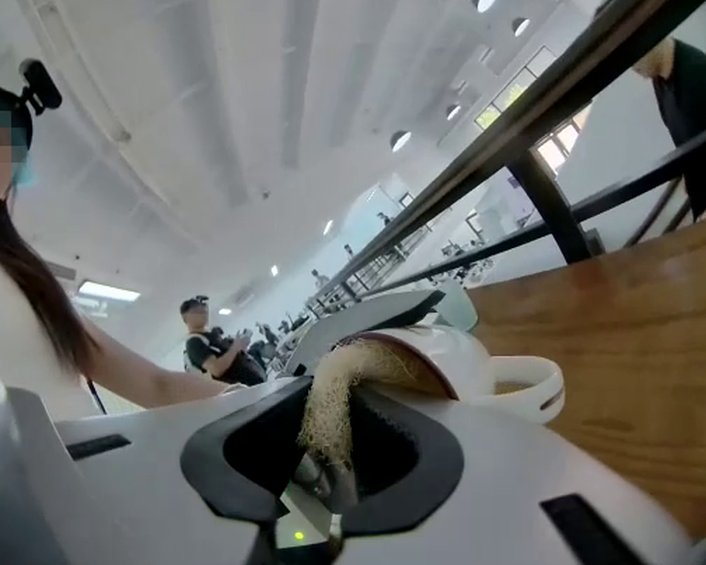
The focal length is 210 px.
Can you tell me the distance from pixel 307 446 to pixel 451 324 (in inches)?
17.56

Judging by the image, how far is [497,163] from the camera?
34.6 cm

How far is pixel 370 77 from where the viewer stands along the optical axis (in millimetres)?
2890

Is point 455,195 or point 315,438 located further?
point 455,195

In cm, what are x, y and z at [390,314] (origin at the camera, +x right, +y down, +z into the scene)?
(2.2, 1.9, 12.6)

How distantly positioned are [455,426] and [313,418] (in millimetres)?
62

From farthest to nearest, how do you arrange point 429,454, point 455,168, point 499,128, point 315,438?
point 455,168 > point 499,128 > point 315,438 > point 429,454

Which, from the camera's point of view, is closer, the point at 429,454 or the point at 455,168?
the point at 429,454

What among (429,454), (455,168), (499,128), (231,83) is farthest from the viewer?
(231,83)

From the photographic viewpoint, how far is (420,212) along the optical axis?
0.581 m

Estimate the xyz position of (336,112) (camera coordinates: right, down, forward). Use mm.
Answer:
(-236, -3112, 3236)

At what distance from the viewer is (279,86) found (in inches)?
88.37

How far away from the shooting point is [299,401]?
0.091m

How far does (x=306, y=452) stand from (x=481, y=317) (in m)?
0.465

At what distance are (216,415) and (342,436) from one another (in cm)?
5.7

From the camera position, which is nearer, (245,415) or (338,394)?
(245,415)

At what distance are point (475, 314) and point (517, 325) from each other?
0.332 ft

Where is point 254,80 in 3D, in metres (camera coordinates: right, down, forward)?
(-1.263, -2.710, 1.963)

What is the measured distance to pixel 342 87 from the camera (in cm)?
282.0

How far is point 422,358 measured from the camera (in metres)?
0.098

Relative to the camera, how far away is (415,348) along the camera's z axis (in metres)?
0.101

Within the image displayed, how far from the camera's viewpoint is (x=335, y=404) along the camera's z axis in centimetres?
9.3

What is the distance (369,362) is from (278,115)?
384.9 cm
